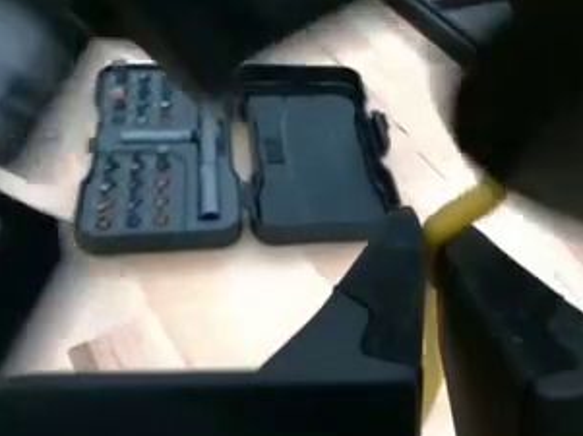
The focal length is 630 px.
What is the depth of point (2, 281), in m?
0.09
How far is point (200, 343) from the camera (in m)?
0.32
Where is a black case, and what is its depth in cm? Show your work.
Location: (318, 194)
Endpoints: (92, 158), (382, 158)
Size in the image = 382 - 92 = 290 px
True size ≈ 18.2 cm
Depth = focal length × true size / size in the image = 630 × 18.2 / 290 = 39.5 cm
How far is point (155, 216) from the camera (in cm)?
35.3
